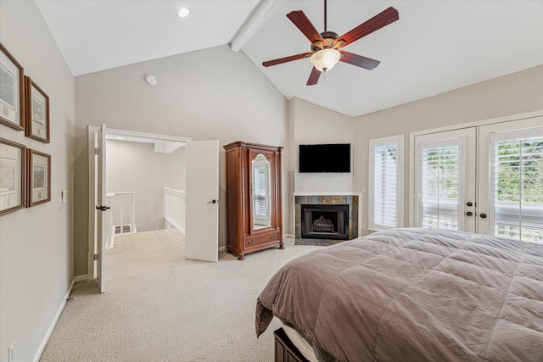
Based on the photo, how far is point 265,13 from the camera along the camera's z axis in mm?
3207

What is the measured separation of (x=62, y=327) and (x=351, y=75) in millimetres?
4696

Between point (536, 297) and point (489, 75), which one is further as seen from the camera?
point (489, 75)

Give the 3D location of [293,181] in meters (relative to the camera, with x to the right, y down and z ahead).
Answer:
(0.45, 0.00, 4.87)

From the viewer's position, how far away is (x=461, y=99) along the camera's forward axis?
3383mm

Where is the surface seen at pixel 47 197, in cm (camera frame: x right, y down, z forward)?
(-183, 13, 191)

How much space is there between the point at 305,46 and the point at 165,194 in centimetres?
563

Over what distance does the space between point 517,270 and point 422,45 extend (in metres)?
2.85

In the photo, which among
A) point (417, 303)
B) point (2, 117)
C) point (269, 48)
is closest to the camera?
point (417, 303)

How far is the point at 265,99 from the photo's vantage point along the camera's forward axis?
4727 mm

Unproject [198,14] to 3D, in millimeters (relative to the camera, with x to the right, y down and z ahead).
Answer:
(-872, -1976, 2783)

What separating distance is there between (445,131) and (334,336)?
147 inches

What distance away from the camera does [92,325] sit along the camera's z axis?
208 cm

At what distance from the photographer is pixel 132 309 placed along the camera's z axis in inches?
91.7

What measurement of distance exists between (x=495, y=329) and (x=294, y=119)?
4417 millimetres

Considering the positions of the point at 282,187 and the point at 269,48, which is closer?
the point at 269,48

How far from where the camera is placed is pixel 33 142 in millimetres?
1695

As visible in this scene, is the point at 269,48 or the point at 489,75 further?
the point at 269,48

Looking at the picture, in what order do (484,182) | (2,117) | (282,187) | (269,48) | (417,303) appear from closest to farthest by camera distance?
(417,303)
(2,117)
(484,182)
(269,48)
(282,187)

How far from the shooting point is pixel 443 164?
357 centimetres

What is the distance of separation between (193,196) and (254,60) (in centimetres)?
280

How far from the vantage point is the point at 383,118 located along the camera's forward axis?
14.3 ft

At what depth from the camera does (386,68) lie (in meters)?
3.47
